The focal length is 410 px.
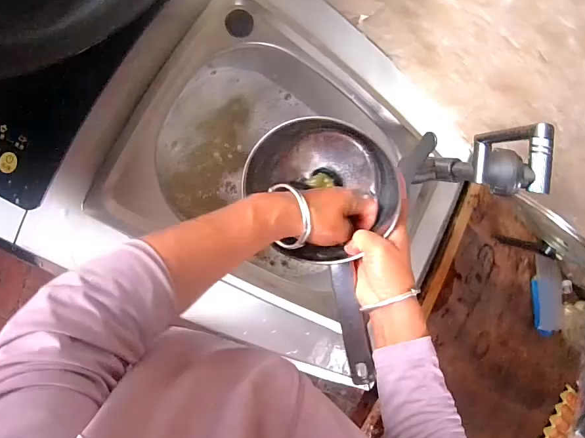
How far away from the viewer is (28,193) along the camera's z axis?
0.347m

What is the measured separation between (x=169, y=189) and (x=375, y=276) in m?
0.347

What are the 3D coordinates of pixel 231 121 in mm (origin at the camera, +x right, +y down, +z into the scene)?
(-95, -152, 612)

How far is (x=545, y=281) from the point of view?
2.798 ft

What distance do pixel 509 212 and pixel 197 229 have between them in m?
0.799

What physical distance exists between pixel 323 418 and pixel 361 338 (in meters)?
0.128

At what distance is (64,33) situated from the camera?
1.052 ft

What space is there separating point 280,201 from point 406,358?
179 mm

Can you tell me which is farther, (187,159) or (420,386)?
(187,159)

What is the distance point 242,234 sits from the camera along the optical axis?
12.08 inches

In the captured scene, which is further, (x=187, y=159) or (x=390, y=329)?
(x=187, y=159)

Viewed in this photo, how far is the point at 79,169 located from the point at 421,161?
458 millimetres

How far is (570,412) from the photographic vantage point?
3.971 feet

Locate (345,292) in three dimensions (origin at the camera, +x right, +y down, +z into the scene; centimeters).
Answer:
(5.3, 7.3, 39.8)

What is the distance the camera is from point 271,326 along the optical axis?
586mm

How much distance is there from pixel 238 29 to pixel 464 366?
0.815 meters

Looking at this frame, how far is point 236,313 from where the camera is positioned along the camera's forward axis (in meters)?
0.552

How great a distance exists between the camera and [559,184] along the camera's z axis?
0.678 meters

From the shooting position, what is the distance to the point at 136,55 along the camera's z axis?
1.426 feet

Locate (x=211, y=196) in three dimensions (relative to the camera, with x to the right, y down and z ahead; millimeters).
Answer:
(-123, -35, 606)
